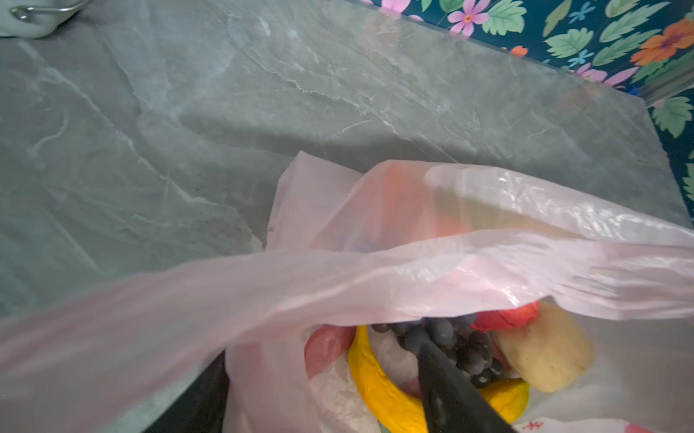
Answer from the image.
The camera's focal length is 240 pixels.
(1) Give me the direct distance from the yellow banana seen at (x=378, y=390) to the grapes seen at (x=462, y=348).
A. 0.041 metres
B. 0.080 metres
C. 0.022 metres
Solution: B
(2) Compare the depth of the yellow banana seen at (x=378, y=390) and pixel (x=229, y=157). Which is farther?
A. pixel (x=229, y=157)
B. the yellow banana seen at (x=378, y=390)
Solution: A
(3) How far away does the grapes seen at (x=462, y=348) sit from the point where this was shot?
A. 0.109 metres
B. 0.058 metres
C. 0.205 metres
D. 0.031 metres
Solution: C
(4) What is the depth value of pixel (x=107, y=206)?
A. 0.370 metres
B. 0.188 metres
Solution: B
(5) depth of pixel (x=600, y=69)
A. 1.017 metres
B. 0.469 metres
Solution: B
(6) depth from camera for pixel (x=178, y=412)
A. 0.250 metres
B. 0.061 metres
C. 0.098 metres
D. 0.156 metres
Solution: B
